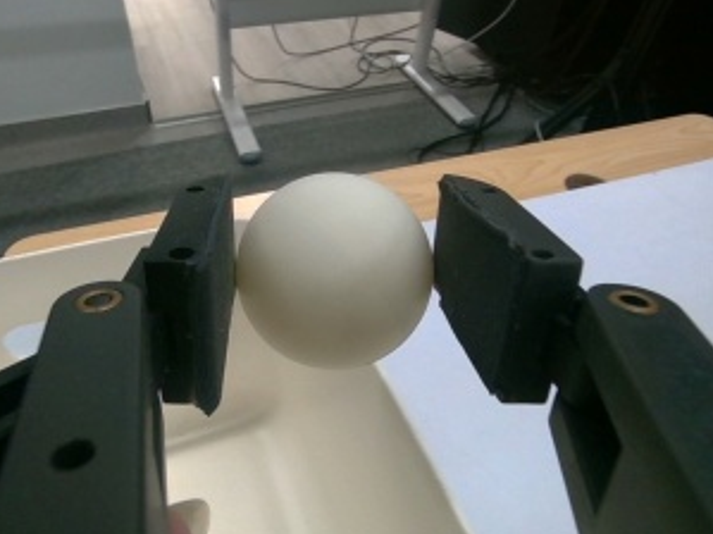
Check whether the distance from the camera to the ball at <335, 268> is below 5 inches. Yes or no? yes
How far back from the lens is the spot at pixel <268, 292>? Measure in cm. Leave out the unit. 10.4
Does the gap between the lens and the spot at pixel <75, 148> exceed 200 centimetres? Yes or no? no
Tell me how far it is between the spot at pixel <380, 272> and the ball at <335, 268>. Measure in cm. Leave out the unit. 1.0
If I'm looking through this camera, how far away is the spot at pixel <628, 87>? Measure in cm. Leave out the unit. 156.4
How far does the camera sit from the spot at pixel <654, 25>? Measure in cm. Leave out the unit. 145.0
